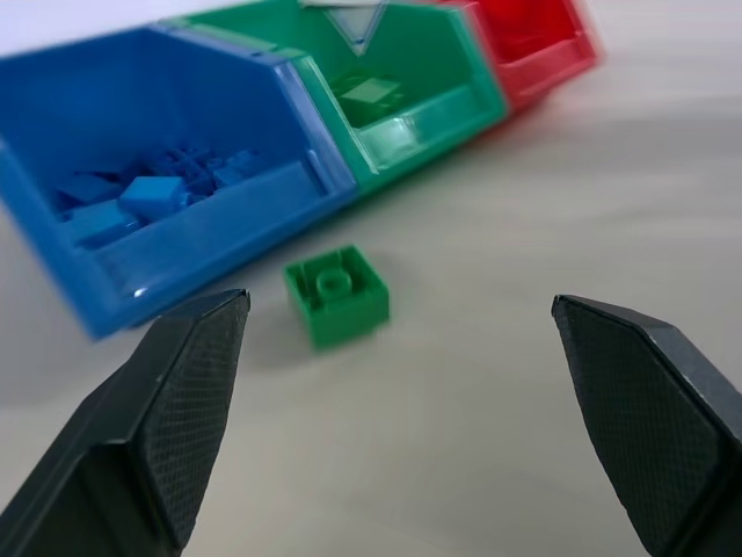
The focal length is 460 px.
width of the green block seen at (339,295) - 0.033 m
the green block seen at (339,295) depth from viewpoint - 0.175 m
